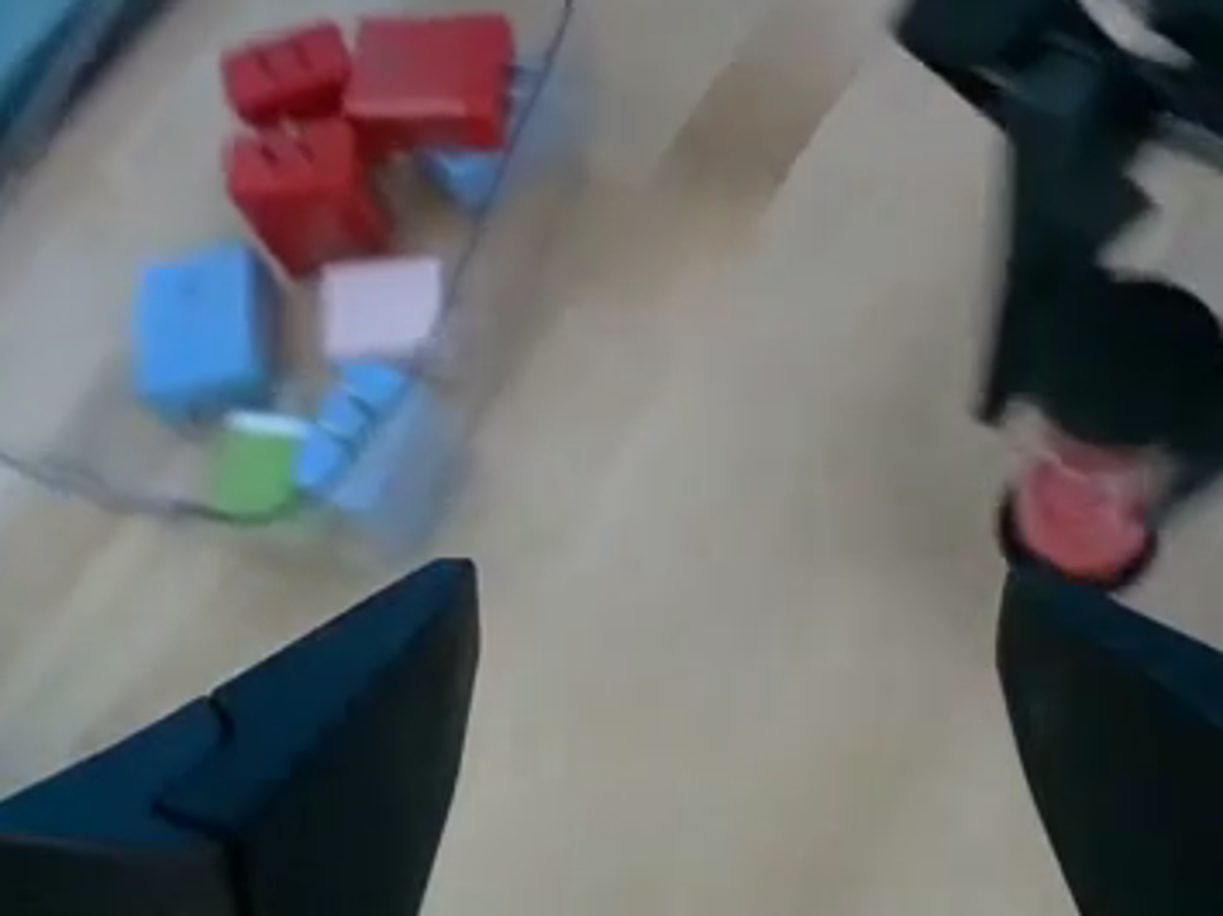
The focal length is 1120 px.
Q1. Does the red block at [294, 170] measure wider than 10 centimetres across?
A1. no

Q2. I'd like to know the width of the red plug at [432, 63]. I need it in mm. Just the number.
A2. 58

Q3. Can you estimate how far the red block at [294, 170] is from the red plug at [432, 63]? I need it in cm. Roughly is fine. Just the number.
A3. 6

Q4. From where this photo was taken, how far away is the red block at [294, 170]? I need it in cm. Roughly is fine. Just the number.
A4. 39

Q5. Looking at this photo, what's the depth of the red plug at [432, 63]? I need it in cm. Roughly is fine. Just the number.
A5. 40

